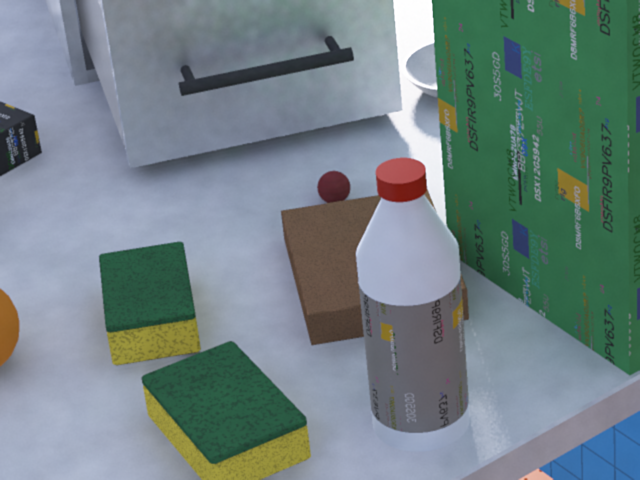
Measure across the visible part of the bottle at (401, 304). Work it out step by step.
True size ≈ 6.1 cm
Edge pixels: (361, 308), (461, 300)
Apparent size = √((461 − 361)² + (308 − 300)²) = 100 px
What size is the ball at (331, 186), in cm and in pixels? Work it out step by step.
True size ≈ 2.5 cm
Edge pixels: (317, 189), (349, 183)
Apparent size = √((349 − 317)² + (189 − 183)²) = 33 px
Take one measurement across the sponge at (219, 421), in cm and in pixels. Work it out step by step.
True size ≈ 7.3 cm
Edge pixels: (181, 454), (269, 380)
Apparent size = √((269 − 181)² + (454 − 380)²) = 115 px
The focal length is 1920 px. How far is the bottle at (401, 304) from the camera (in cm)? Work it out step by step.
Distance from the camera = focal length × true size / apparent size = 1920 × 6.1 / 100 = 117.1 cm
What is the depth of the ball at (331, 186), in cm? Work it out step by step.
Distance from the camera = focal length × true size / apparent size = 1920 × 2.5 / 33 = 145.5 cm
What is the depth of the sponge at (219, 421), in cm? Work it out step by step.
Distance from the camera = focal length × true size / apparent size = 1920 × 7.3 / 115 = 121.9 cm
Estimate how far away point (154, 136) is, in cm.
151.4
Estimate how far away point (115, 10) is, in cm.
145.1
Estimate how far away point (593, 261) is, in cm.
124.4
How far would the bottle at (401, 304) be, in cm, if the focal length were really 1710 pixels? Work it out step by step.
Distance from the camera = focal length × true size / apparent size = 1710 × 6.1 / 100 = 104.3 cm
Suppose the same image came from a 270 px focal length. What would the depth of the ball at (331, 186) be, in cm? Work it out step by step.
Distance from the camera = focal length × true size / apparent size = 270 × 2.5 / 33 = 20.5 cm
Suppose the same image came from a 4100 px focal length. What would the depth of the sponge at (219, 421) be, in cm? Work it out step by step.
Distance from the camera = focal length × true size / apparent size = 4100 × 7.3 / 115 = 260.3 cm
